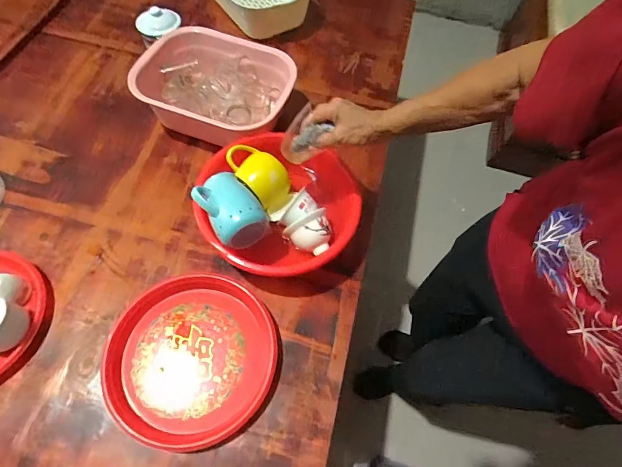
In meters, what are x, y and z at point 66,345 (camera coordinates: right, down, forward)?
(-0.383, 0.175, 0.592)

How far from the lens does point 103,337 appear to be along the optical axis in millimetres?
601

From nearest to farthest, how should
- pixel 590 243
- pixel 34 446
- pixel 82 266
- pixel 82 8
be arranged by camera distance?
pixel 590 243, pixel 34 446, pixel 82 266, pixel 82 8

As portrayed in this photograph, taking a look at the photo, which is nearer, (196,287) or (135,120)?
(196,287)

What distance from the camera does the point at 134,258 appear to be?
2.184 feet

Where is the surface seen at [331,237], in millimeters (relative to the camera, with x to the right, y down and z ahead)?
(34, 6, 647)

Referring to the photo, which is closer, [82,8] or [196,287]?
[196,287]

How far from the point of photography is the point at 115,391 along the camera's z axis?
558mm

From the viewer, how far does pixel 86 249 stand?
0.663 meters

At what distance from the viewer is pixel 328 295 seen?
2.178 feet

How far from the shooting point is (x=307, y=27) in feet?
3.304

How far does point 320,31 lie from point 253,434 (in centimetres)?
96.1

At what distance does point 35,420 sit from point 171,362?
0.640ft

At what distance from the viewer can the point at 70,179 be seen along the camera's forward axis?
0.734m

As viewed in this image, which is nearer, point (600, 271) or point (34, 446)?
point (600, 271)

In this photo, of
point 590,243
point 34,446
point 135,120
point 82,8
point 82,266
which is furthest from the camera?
point 82,8

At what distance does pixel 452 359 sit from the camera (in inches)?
24.65

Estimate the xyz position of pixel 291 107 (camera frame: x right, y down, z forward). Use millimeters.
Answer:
(-45, -292, 874)

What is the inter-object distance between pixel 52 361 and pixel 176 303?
196 mm

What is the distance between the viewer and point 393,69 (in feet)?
3.000

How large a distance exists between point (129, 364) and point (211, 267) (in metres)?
0.196

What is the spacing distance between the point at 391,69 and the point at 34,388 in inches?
36.94

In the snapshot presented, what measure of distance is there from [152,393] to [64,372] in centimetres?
13.9
